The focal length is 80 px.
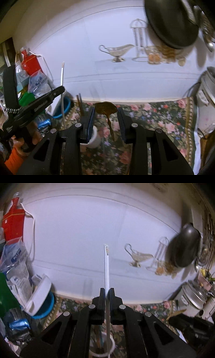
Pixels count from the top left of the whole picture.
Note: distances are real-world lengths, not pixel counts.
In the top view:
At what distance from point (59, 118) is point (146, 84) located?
0.525m

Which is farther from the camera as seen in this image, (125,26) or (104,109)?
(125,26)

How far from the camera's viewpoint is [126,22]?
0.208 meters

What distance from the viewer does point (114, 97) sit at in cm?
43.9

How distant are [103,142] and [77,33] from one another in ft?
1.554

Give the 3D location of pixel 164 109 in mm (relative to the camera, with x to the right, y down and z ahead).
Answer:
(289, 98, 323)

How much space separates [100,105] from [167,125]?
0.372 m

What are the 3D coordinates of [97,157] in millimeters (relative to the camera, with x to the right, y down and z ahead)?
(-31, 280, 256)

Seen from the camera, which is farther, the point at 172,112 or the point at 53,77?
the point at 53,77

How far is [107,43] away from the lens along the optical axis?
277 millimetres

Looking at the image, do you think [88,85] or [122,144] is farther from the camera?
[88,85]

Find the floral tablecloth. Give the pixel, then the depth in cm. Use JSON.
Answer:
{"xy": [154, 121], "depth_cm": 32.5}

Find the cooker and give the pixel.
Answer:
[207, 102]

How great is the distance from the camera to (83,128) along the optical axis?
0.243ft

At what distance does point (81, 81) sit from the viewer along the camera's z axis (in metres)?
0.429

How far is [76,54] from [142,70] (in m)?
0.290

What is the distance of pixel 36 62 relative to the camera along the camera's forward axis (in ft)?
1.327

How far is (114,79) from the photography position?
14.59 inches

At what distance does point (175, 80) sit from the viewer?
0.919 feet

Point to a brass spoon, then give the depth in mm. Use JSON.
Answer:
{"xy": [106, 108], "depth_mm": 120}
